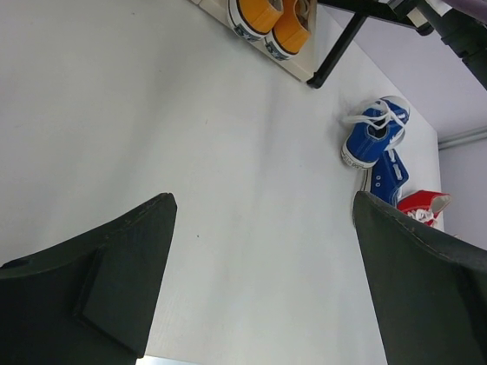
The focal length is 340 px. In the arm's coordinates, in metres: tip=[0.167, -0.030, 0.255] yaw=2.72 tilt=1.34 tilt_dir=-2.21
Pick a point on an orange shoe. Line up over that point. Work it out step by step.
Orange shoe: at (255, 9)
Spot straight below the gripper: (89, 248)
Offset right in the picture ≈ 0.128 m
Offset up in the picture ≈ 0.316 m
Picture right, in the arm's axes = (cos(yaw), sin(yaw)) = (cos(2.72), sin(2.72)) = (-0.912, 0.409)
Picture up, in the arm's axes = (-sin(yaw), cos(yaw)) = (-0.409, -0.912)
Move = offset right × picture right + offset up × picture up = 0.128 × (-0.912, 0.409) + 0.316 × (-0.409, -0.912) = (-0.246, -0.236) m
Target = tip + move = (0.167, -0.030) + (-0.246, -0.236) = (-0.079, -0.266) m
Length of the move = √((-0.246)² + (-0.236)²) = 0.341 m
Lined up to begin with (within 0.02 m)? 0.341 ≥ 0.02, so no
